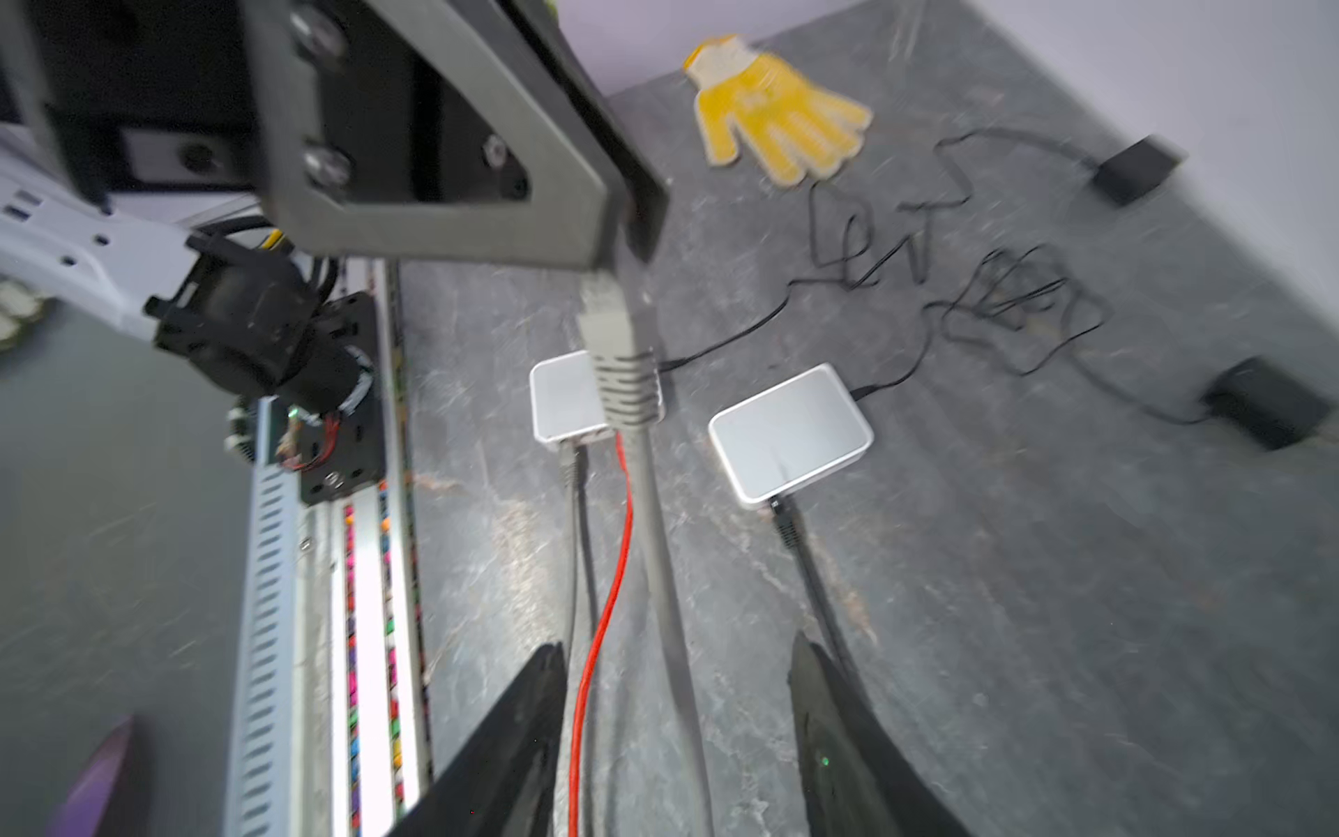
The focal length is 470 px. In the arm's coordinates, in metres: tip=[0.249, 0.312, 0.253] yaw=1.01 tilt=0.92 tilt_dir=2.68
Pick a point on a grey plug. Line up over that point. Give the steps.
Grey plug: pixel (619, 347)
Where the gripper would land: (719, 649)
Gap right in the picture ~ -0.005 m
Gap up in the picture ~ 0.051 m
Picture right, in the arm's axes = (cos(yaw), sin(yaw)) = (cos(1.01), sin(1.01)) = (0.532, 0.847)
Picture up, in the arm's axes = (-sin(yaw), cos(yaw)) = (-0.847, 0.532)
Move = gap right * picture right + gap up * picture up = -0.005 * (0.532, 0.847) + 0.051 * (-0.847, 0.532) = (-0.046, 0.023) m
Target = tip + move = (0.249, 0.312) + (-0.046, 0.023) = (0.203, 0.335) m
Distance to move = sqrt((-0.046)**2 + 0.023**2) = 0.051 m
Lined up before moving (within 0.02 m)? 0.051 >= 0.02, so no
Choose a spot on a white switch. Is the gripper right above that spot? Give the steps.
White switch: pixel (790, 431)
Where the gripper would land: (719, 649)
Gap right in the picture ~ 0.060 m
Gap up in the picture ~ 0.136 m
Picture right, in the arm's axes = (cos(yaw), sin(yaw)) = (cos(1.01), sin(1.01)) = (0.532, 0.847)
Picture up, in the arm's axes = (-sin(yaw), cos(yaw)) = (-0.847, 0.532)
Move = gap right * picture right + gap up * picture up = 0.060 * (0.532, 0.847) + 0.136 * (-0.847, 0.532) = (-0.083, 0.123) m
Target = tip + move = (0.249, 0.312) + (-0.083, 0.123) = (0.166, 0.435) m
Distance to move = sqrt((-0.083)**2 + 0.123**2) = 0.148 m
Lined up (within 0.02 m)? 0.148 >= 0.02, so no
